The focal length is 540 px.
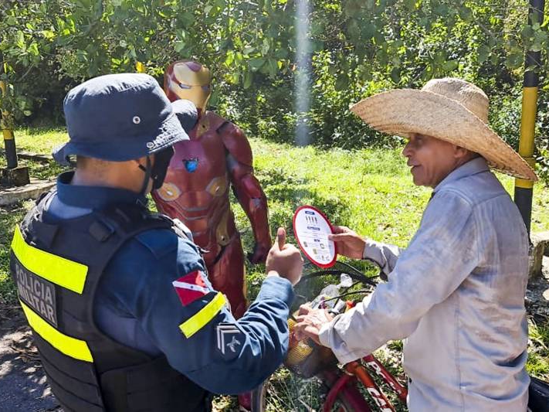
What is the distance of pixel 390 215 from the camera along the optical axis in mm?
6084

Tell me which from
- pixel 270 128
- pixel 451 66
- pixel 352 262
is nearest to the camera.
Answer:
pixel 451 66

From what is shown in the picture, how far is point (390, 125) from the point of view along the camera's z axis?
1758mm

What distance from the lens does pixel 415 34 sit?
3231 mm

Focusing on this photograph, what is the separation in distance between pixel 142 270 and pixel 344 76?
72.1 inches

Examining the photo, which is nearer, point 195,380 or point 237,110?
point 195,380

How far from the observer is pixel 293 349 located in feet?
6.30

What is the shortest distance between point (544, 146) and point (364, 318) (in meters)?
7.43

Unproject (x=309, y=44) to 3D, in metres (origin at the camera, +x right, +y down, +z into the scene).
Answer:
(0.16, -0.72, 2.42)

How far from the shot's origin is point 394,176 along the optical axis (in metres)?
7.98

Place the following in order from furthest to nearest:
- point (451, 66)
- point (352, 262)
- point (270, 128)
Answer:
point (270, 128), point (352, 262), point (451, 66)

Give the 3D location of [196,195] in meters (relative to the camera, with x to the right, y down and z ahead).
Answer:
(-0.39, -0.05, 2.73)

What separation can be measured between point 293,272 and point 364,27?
130 cm

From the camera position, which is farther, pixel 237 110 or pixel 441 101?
pixel 237 110

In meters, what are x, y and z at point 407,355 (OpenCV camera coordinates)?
(0.41, 0.46, 1.67)

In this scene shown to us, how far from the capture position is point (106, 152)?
4.28ft

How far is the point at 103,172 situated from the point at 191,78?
142 centimetres

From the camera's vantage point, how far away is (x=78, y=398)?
1.43 meters

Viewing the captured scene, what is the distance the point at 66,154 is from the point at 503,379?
1.33 metres

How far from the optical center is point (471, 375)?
1.52 m

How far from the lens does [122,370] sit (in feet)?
4.38

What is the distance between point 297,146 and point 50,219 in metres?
9.99

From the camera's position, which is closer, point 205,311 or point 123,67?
point 205,311
